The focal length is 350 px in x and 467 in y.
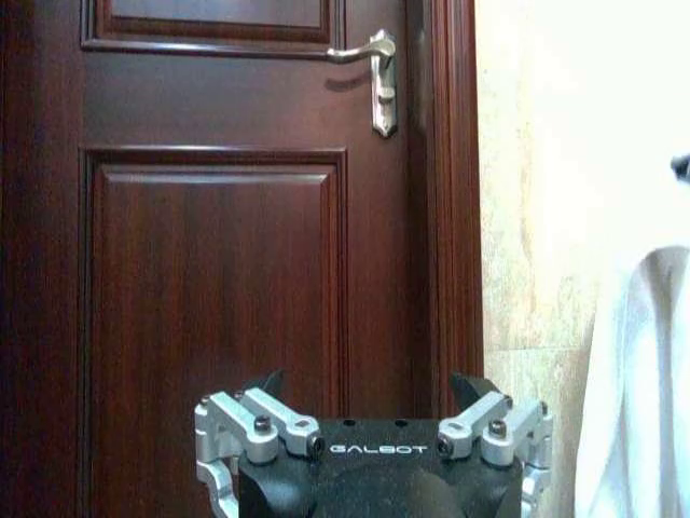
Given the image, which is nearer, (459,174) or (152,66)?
(459,174)

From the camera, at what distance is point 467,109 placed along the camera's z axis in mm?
536

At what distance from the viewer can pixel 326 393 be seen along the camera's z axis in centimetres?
61.5

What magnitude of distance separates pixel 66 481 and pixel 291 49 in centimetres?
66.5

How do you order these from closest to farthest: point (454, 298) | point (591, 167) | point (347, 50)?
point (454, 298), point (591, 167), point (347, 50)

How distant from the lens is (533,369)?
1.781 ft

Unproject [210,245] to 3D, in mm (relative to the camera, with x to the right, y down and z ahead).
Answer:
(-242, -19, 604)

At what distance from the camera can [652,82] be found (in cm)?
58.9

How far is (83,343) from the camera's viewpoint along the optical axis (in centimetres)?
57.6

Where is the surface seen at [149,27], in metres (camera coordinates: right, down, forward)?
(-0.350, -0.303, 0.607)

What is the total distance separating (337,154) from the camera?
632mm

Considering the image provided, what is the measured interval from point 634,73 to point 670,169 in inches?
5.27

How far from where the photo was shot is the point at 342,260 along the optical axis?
0.62 meters

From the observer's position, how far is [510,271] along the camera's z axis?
54.8 centimetres

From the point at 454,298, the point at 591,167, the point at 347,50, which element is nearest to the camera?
the point at 454,298

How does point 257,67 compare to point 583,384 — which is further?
point 257,67

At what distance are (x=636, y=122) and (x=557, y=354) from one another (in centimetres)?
32.1

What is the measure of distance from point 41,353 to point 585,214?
2.955 ft

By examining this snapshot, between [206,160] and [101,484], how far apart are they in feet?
1.44

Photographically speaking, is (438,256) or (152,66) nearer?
(438,256)

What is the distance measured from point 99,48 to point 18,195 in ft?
0.74

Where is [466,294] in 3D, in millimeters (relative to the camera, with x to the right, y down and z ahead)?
(172, 37, 523)

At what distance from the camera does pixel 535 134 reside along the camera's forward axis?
56.4cm
